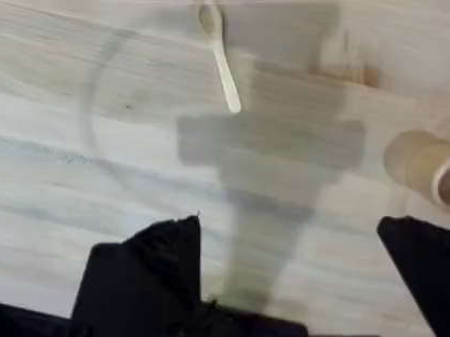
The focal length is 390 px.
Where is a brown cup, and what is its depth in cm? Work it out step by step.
Position in the image: (434, 166)
Edges: (424, 196), (448, 142)
Size in pixels = sqrt((448 - 424)^2 + (196 - 142)^2) = 59 px
Physical size: about 5.9 cm
Distance = focal length * physical size / size in pixels = 390 * 5.9 / 59 = 39.0 cm
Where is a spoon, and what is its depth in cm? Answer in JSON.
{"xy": [212, 30], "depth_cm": 39.3}
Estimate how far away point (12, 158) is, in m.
0.45
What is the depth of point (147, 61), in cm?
40.5
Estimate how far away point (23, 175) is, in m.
0.45
